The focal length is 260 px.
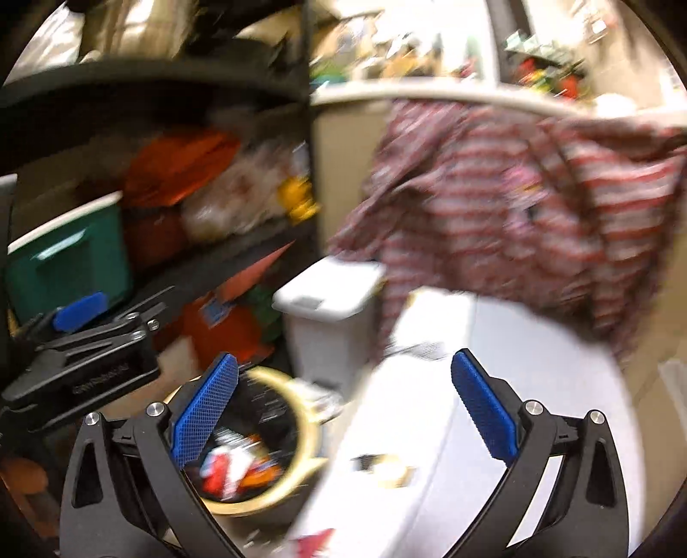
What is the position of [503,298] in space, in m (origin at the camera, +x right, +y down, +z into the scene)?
(0.397, 0.043, 0.569)

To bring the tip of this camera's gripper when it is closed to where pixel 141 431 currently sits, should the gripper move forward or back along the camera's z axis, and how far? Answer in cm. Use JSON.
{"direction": "back", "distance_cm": 7.7}

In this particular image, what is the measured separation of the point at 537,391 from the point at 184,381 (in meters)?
0.654

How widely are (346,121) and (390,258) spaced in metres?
0.384

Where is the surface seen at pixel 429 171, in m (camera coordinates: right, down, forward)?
(0.202, -0.260, 0.562)

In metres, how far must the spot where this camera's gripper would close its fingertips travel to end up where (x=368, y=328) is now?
0.587

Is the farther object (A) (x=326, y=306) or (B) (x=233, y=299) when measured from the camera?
(B) (x=233, y=299)

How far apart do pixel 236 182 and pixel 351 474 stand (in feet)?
2.051

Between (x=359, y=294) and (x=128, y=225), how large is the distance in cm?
49.3

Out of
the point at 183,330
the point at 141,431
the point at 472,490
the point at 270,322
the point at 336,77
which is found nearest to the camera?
the point at 141,431

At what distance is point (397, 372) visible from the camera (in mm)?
406

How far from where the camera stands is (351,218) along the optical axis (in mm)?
666

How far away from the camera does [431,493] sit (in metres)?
0.216

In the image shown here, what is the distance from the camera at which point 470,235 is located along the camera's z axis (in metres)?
0.569

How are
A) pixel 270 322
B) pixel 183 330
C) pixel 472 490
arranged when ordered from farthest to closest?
pixel 270 322 > pixel 183 330 > pixel 472 490

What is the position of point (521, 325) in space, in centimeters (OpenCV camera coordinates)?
(39.5, 9.7, 48.6)

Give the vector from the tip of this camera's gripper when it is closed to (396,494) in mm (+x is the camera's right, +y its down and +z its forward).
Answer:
(59, 203, 91)

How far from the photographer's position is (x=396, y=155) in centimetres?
55.8

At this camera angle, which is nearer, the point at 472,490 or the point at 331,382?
the point at 472,490

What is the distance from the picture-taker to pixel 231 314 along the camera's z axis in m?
0.583

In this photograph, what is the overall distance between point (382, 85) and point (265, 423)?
2.509 feet

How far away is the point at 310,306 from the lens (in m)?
0.547

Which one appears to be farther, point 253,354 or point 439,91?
point 253,354

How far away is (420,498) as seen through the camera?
0.699 ft

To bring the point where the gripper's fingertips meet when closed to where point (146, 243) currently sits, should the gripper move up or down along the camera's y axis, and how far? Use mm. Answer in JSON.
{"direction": "up", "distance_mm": 110}

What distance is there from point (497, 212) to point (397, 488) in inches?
22.84

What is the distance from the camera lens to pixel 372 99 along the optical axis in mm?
553
